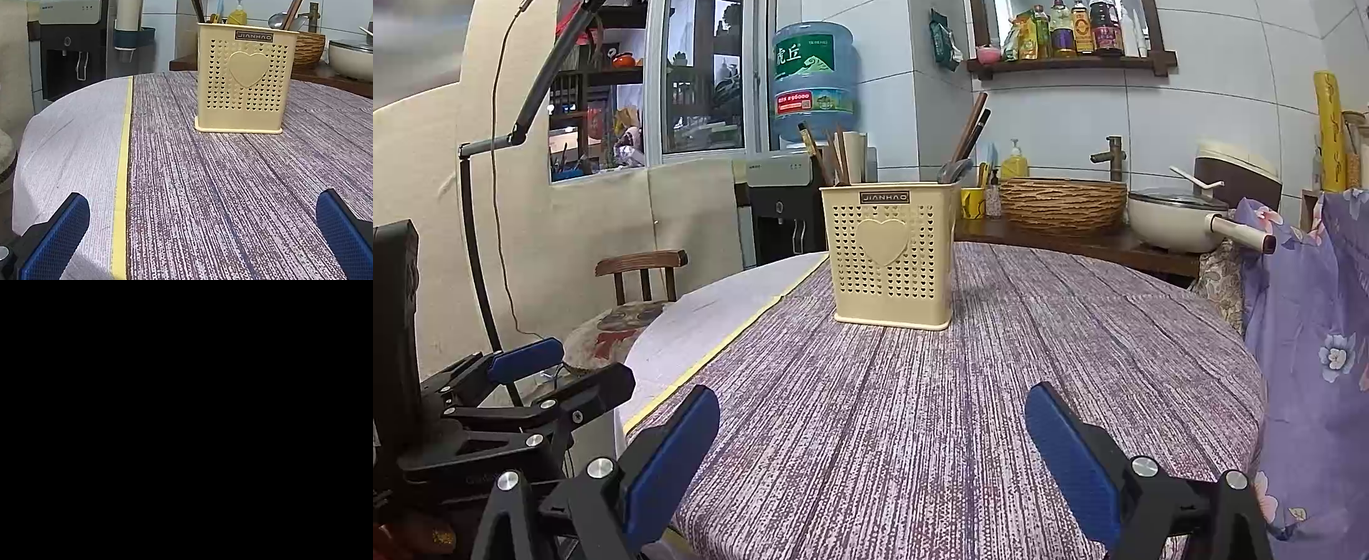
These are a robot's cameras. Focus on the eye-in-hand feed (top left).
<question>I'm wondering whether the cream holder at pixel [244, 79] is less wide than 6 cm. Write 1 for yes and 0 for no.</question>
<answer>0</answer>
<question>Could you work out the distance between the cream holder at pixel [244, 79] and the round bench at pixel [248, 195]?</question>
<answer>Around 17.8 cm.</answer>
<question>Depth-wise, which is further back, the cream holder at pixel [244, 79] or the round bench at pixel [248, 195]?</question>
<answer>That would be the cream holder.</answer>
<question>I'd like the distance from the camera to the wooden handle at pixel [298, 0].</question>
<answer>Close to 40.9 cm.</answer>
